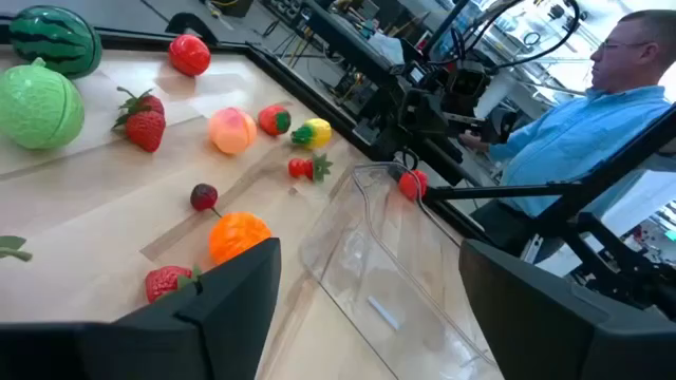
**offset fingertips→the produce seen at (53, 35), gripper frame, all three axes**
left 9.7 inches, then up 3.3 inches, then forward 8.1 inches

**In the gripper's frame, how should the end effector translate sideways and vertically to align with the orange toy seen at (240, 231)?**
left 3.3 inches, then down 2.2 inches

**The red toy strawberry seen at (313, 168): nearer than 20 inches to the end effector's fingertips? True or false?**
true

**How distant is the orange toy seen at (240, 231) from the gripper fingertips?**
6.4 inches

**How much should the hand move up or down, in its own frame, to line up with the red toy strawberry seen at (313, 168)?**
down 2.2 inches

